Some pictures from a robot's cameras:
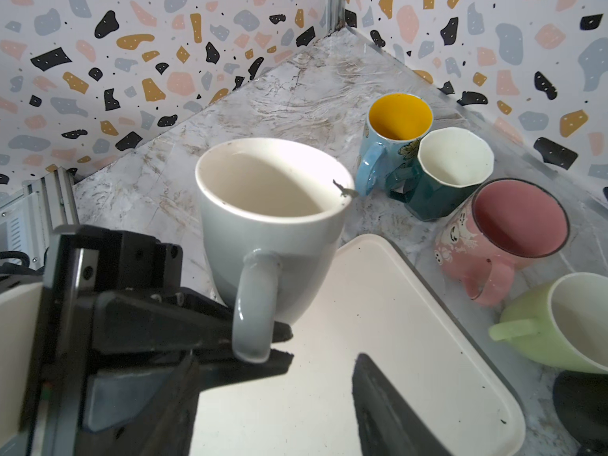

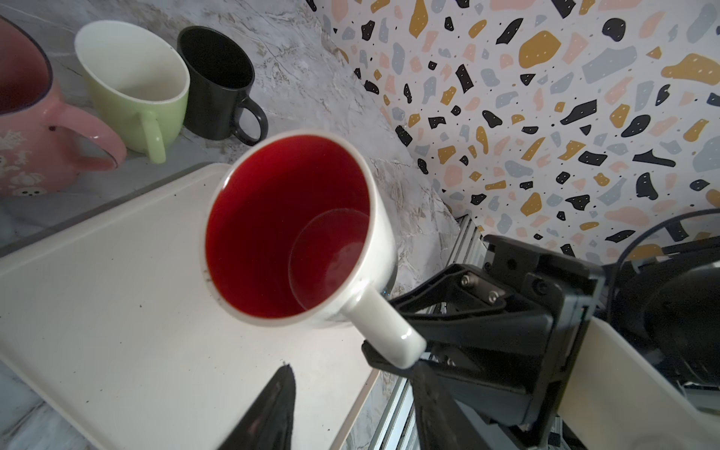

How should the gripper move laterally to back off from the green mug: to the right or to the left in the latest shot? Right.
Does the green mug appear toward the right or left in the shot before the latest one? Right.
